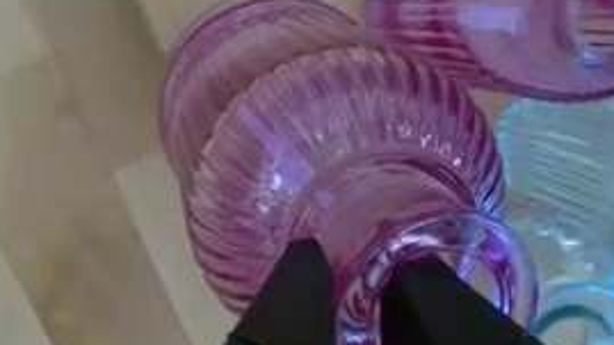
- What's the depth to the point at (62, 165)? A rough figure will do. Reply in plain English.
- It's roughly 27 centimeters from the lens.
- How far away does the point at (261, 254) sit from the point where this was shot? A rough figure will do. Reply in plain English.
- I'd estimate 12 centimeters.
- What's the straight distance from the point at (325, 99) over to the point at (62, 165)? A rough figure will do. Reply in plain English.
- Just about 17 centimeters.
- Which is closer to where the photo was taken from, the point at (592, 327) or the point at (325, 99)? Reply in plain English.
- Pretty sure it's the point at (325, 99).
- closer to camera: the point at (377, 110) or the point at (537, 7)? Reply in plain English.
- It's the point at (377, 110).
